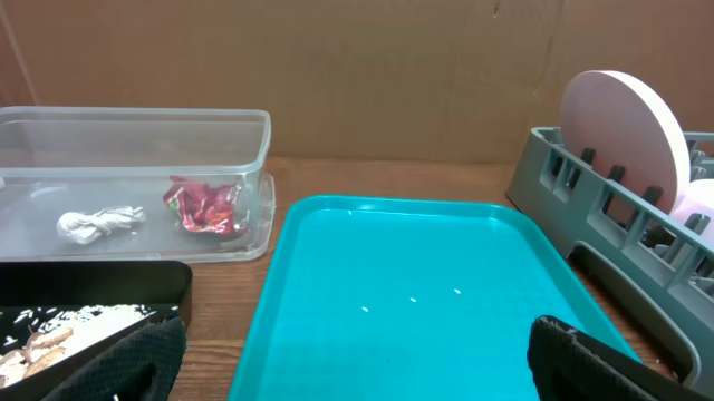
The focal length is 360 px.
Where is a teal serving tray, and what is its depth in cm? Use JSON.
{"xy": [413, 283], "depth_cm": 35.4}
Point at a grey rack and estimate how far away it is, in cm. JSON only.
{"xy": [653, 273], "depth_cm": 31.0}
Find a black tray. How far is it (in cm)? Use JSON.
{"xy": [42, 284], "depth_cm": 29.5}
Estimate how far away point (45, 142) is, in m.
0.449
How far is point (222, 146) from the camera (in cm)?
48.6
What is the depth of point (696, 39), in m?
0.568
